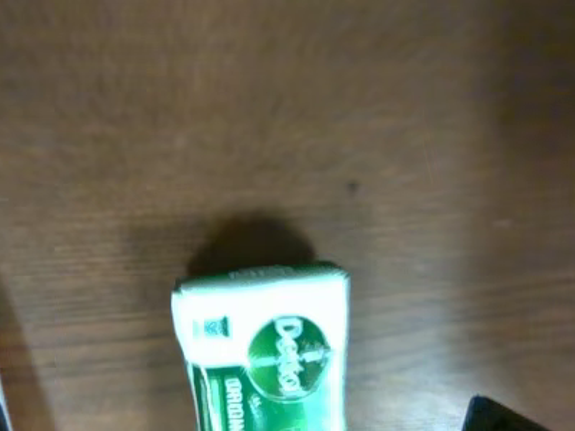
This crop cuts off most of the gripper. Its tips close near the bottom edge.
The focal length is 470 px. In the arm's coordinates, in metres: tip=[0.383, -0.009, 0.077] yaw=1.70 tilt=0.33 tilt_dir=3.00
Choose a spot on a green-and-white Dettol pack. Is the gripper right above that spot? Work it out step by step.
Green-and-white Dettol pack: at (262, 315)
Going straight down, the gripper lands at: (222, 348)
Gap right in the image ≈ 0.012 m
Gap up in the image ≈ 0.010 m
Image right, in the arm's axes = (cos(yaw), sin(yaw)) = (cos(1.70), sin(1.70)) = (-0.129, 0.992)
Image up, in the arm's axes = (-sin(yaw), cos(yaw)) = (-0.992, -0.129)
Move = gap right · image right + gap up · image up = 0.012 · (-0.129, 0.992) + 0.010 · (-0.992, -0.129) = (-0.011, 0.011) m
Goal = tip + move = (0.383, -0.009) + (-0.011, 0.011) = (0.372, 0.002) m
Length of the move = √((-0.011)² + 0.011²) = 0.016 m
Lined up (within 0.02 m)? 0.016 < 0.02, so yes
